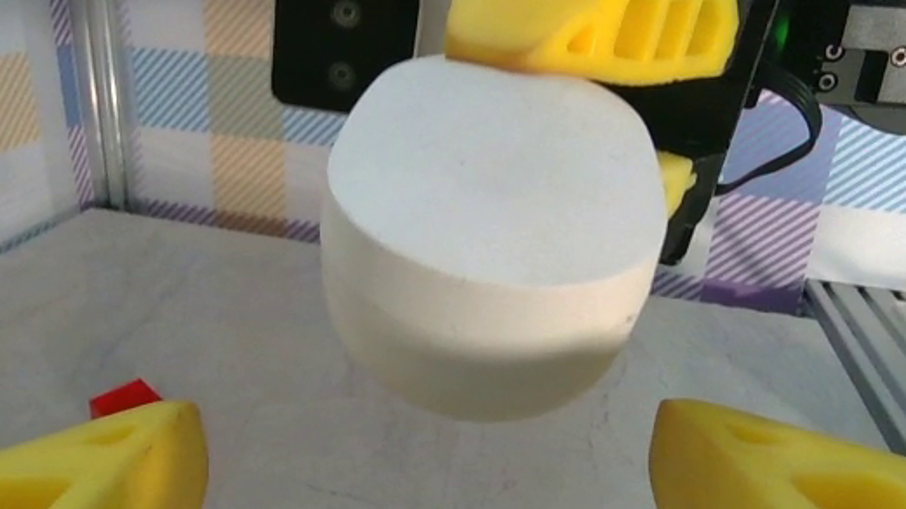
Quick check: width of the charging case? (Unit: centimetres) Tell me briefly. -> The estimated width of the charging case is 3.7 cm.
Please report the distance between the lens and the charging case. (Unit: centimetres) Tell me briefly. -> Looking through the camera, the charging case is about 7.3 cm away.
